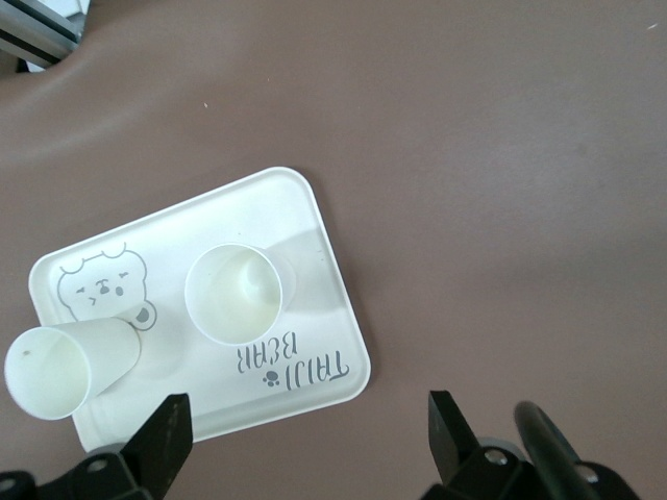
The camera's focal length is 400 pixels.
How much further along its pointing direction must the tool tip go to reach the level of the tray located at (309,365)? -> 20.7 cm.
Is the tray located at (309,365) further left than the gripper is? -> Yep.
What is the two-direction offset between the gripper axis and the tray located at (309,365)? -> 1.3 cm left and 7.1 cm down.
